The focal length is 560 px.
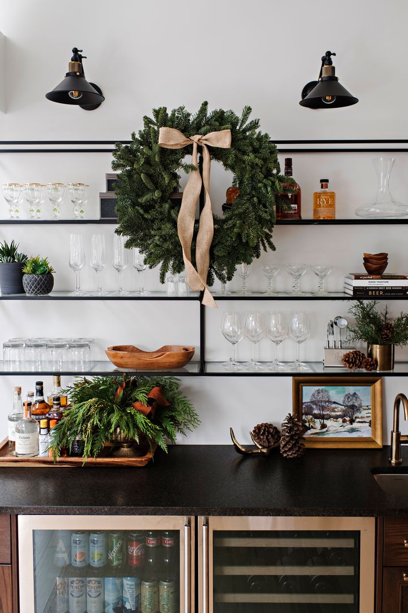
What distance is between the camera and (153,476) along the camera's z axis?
7.22 feet

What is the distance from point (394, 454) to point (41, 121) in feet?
6.96

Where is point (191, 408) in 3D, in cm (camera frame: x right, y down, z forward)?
(-6, 48, 260)

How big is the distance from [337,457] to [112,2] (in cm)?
224

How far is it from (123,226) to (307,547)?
4.51ft

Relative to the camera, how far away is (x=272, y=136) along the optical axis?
8.22ft

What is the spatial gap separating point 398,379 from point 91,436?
4.64 ft

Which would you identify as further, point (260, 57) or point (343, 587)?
point (260, 57)

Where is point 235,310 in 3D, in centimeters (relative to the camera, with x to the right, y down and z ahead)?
(15, 2, 259)

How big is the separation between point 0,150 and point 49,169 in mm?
233

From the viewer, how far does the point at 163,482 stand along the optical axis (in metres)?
2.14

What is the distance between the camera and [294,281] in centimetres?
249

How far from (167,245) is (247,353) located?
70 cm

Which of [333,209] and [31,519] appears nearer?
[31,519]

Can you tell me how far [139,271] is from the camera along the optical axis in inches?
97.1

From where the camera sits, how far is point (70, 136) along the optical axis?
99.5 inches

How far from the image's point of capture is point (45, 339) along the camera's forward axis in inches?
99.7

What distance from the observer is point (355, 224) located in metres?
2.49

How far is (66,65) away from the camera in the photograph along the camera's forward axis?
8.24ft

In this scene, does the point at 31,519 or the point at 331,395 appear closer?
the point at 31,519

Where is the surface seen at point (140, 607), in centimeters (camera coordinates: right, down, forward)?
(-23, 109, 201)
